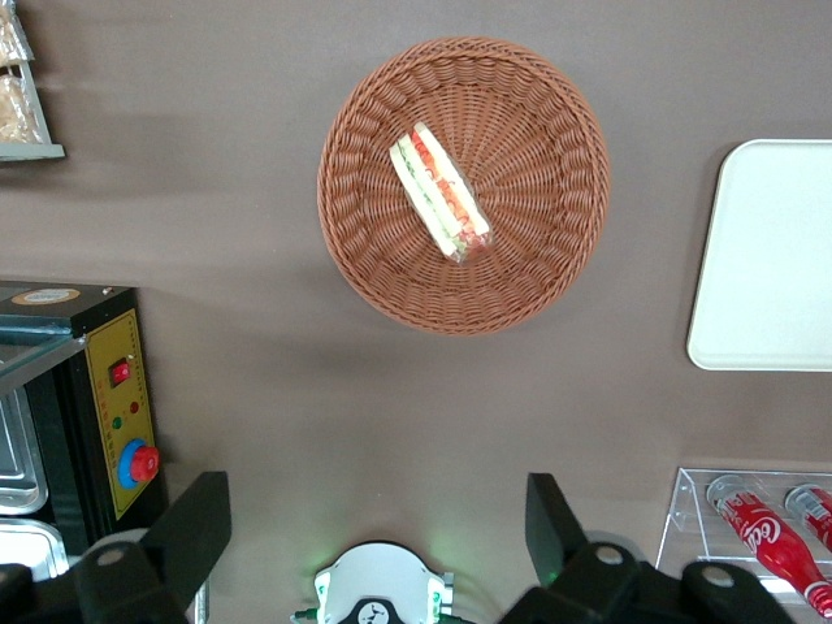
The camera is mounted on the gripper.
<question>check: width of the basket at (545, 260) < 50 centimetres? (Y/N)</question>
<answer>Y</answer>
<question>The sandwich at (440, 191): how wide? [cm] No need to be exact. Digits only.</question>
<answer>5</answer>
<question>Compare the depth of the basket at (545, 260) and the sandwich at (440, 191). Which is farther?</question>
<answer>basket</answer>
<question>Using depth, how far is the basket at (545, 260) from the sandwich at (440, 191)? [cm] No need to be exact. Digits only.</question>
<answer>16</answer>
